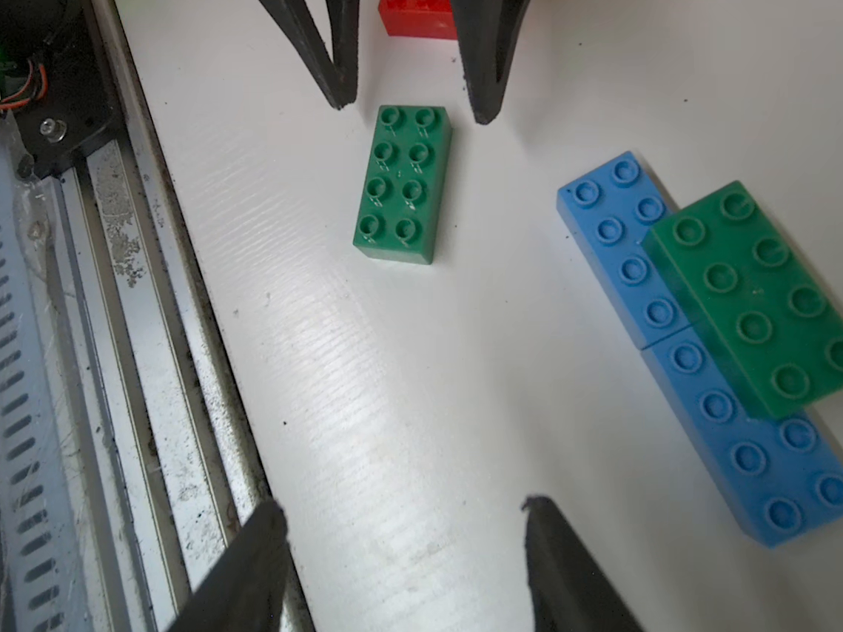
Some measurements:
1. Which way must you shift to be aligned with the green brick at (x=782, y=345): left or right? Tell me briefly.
Right.
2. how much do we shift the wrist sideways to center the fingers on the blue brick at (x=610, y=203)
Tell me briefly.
Roughly 8.4 centimetres right.
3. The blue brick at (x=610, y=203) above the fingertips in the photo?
Yes.
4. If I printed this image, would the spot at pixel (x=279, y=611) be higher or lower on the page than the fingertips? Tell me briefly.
The spot at pixel (x=279, y=611) is lower in the image.
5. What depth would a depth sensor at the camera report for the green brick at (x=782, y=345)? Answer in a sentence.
It's 15.7 centimetres away.
